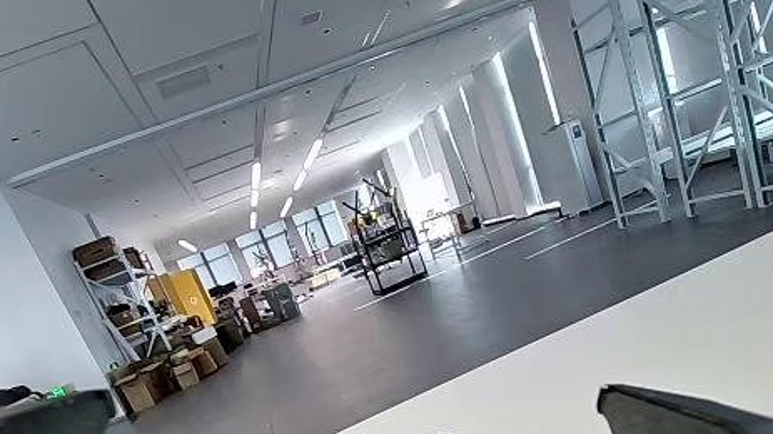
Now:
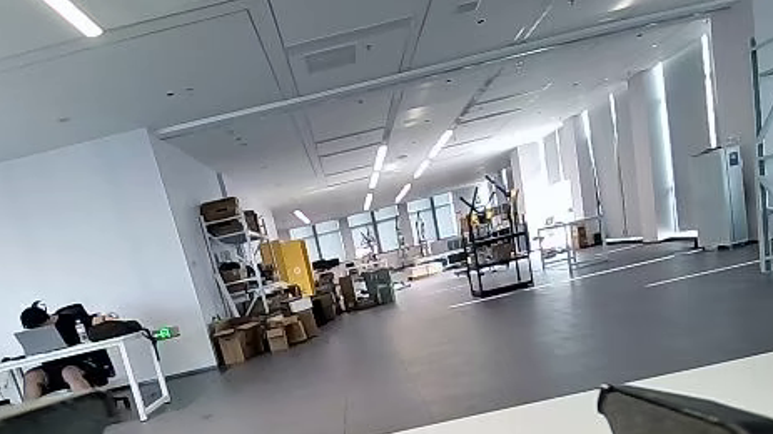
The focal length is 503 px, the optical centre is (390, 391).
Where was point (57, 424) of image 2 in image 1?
on the gripper
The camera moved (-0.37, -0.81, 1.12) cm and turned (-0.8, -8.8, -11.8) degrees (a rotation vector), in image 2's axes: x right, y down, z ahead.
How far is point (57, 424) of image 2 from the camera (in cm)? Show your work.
In image 1: it moves with the camera, so can't triangulate
Depth by eye: about 8.0 cm
